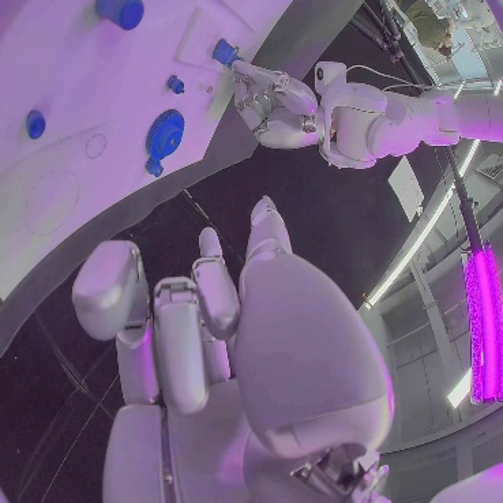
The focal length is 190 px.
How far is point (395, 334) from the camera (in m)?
2.534
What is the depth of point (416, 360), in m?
2.099
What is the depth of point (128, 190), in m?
0.218
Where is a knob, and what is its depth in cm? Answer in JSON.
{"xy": [165, 135], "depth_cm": 19.2}
